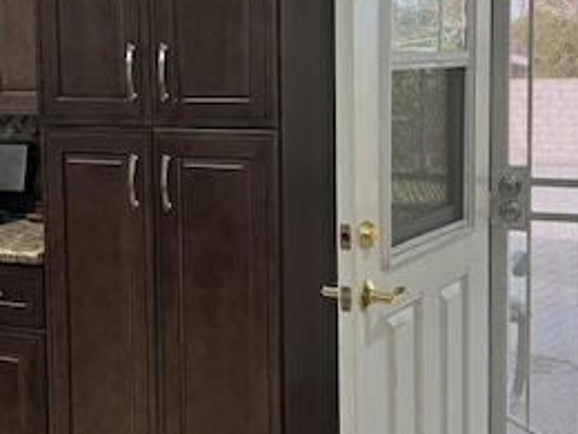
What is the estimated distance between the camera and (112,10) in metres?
2.71

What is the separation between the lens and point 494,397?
3176 millimetres

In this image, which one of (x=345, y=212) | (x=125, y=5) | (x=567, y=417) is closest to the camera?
(x=345, y=212)

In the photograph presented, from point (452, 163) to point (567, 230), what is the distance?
49cm

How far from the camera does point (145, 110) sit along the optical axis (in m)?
2.71

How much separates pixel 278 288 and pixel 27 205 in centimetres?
131

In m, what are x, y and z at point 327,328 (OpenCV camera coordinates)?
(0.11, 0.31, 2.92)

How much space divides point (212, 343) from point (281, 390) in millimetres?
216

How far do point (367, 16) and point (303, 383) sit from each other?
105 cm

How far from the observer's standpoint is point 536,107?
9.94 feet

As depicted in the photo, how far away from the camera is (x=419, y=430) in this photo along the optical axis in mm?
2666

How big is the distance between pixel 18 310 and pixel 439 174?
1253 mm

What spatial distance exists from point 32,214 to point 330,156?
1.22 m

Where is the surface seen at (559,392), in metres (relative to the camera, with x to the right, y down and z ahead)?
(0.80, 0.52, 3.17)

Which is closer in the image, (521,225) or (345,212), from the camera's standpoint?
(345,212)

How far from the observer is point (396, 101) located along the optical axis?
96.0 inches

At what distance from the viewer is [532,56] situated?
3.01m

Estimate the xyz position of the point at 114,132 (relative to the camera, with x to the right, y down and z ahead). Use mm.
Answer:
(-464, -225, 2758)

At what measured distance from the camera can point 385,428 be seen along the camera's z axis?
248 cm

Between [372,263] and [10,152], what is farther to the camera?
[10,152]

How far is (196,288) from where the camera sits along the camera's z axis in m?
2.73

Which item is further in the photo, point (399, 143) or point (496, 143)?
point (496, 143)

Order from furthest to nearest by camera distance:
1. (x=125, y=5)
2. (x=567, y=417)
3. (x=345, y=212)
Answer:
1. (x=567, y=417)
2. (x=125, y=5)
3. (x=345, y=212)
